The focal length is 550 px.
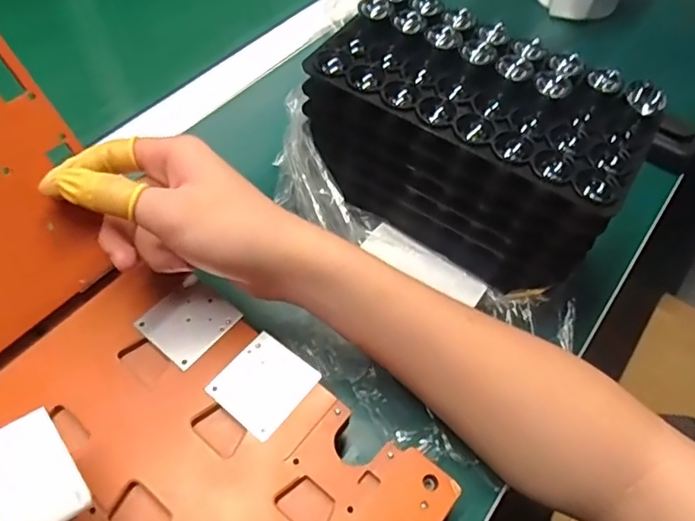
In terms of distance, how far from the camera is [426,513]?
273 mm

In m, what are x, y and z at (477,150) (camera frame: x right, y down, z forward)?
(0.070, -0.059, 0.297)

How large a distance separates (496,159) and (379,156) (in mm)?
80

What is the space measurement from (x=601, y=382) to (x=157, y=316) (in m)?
0.253

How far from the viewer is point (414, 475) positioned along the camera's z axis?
0.931 ft

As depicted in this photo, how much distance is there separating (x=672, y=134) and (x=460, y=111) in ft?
0.837

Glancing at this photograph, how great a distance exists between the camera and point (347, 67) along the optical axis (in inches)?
12.89

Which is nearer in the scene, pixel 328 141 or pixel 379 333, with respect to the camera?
pixel 379 333

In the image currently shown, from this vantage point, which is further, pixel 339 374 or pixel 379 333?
pixel 339 374

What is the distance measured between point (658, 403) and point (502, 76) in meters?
0.704

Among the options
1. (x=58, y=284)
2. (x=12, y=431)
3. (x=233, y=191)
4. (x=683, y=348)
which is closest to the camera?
(x=12, y=431)

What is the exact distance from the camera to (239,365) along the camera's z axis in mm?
310

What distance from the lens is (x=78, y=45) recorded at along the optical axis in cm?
84.9

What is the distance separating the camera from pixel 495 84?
12.43 inches

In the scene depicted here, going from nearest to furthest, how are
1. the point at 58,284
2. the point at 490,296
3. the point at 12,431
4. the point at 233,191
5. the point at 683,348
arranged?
the point at 12,431, the point at 233,191, the point at 58,284, the point at 490,296, the point at 683,348

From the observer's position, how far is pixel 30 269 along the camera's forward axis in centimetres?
29.6

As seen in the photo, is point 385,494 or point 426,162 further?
point 426,162

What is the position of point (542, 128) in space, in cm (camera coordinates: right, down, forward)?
(10.9, -7.4, 30.7)

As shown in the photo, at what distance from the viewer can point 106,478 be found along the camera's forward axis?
0.898 ft

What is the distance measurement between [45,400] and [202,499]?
3.95 inches

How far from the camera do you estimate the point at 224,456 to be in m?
0.284

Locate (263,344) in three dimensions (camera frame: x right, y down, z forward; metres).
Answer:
(-0.049, 0.049, 0.317)

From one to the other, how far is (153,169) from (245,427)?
0.144 metres
